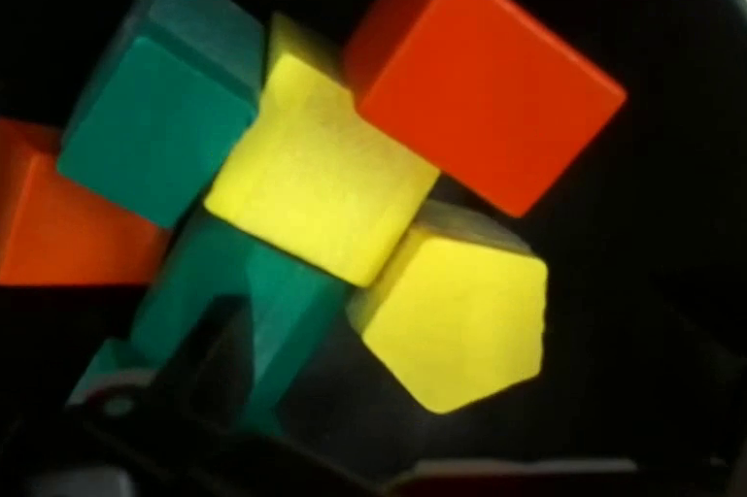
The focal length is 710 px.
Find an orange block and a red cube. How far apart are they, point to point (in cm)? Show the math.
Orange block: pixel (64, 224), depth ≈ 13.9 cm
Red cube: pixel (496, 88), depth ≈ 12.5 cm
Gap across the image ≈ 8.4 cm
Depth gap = 13.9 - 12.5 = 1.4 cm
Straight-line distance = √(gap across the image² + depth gap²) = √(8.4² + 1.4²) = 8.5 cm
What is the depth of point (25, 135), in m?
0.135
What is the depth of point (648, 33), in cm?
13.5
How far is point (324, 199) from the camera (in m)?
0.141
